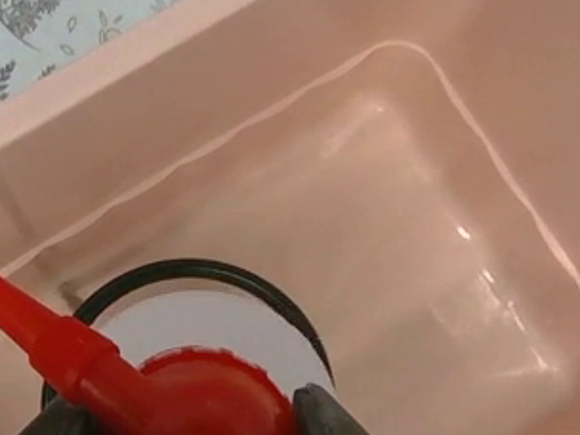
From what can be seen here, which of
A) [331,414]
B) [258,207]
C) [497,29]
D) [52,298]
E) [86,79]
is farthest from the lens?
[258,207]

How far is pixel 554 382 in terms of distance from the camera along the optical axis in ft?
1.243

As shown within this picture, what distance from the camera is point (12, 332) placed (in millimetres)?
126

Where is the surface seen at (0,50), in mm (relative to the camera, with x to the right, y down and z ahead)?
(-130, -74, 366)

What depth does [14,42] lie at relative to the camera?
0.367 metres

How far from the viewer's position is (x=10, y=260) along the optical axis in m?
0.315

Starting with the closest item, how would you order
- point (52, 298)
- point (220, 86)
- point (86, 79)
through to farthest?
point (86, 79)
point (220, 86)
point (52, 298)

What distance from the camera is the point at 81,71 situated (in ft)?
0.726

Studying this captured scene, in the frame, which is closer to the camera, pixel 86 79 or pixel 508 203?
pixel 86 79

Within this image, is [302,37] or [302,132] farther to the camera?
[302,132]

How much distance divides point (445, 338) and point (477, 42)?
0.423ft

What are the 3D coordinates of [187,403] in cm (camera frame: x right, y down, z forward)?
(-1.6, 2.8, 12.4)

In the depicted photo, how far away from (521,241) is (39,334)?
0.901 ft

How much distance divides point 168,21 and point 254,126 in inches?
5.00

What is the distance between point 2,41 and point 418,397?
24.4 centimetres

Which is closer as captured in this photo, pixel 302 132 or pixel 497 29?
pixel 497 29

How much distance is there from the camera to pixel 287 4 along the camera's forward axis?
25.2cm

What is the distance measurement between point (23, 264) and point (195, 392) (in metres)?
0.220

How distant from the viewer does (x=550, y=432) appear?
0.369 metres

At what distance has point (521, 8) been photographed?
0.294 m

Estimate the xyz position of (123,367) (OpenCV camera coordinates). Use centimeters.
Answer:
(-2.6, 2.3, 12.6)

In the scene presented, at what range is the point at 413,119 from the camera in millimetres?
386
